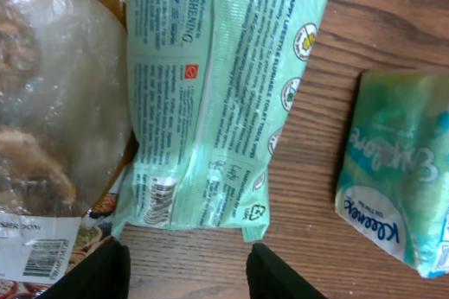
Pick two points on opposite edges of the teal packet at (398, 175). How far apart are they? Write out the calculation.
Actual span ≈ 7.7 cm
Opposite edges: (398, 71), (398, 258)
Span in pixels = 258 − 71 = 187 px
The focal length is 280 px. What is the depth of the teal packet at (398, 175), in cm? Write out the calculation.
Depth = focal length × actual span ÷ span in pixels = 280 × 7.7 ÷ 187 = 11.5 cm
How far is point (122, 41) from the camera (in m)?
0.109
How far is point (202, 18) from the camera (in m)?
0.093
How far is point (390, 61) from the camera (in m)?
0.134
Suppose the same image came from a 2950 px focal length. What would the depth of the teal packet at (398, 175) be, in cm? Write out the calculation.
Depth = focal length × actual span ÷ span in pixels = 2950 × 7.7 ÷ 187 = 121.5 cm
